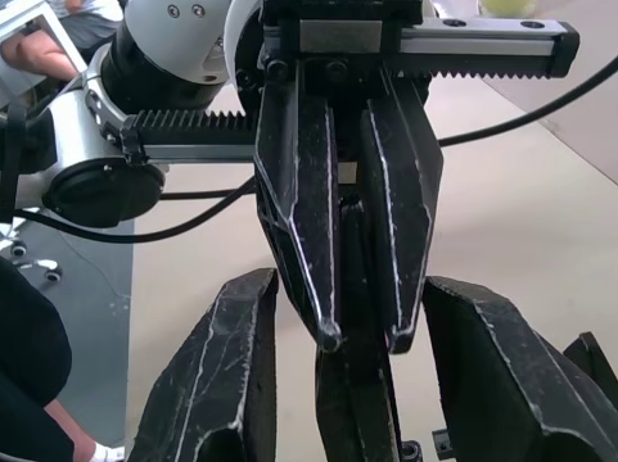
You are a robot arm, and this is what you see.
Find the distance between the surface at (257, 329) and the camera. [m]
0.075 m

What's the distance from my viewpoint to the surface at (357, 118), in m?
0.117 m

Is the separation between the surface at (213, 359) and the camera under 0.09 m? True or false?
true

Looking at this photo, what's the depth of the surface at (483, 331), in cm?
7.2 cm

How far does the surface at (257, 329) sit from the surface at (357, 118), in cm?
6.2 cm

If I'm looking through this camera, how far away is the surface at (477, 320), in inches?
2.9 in

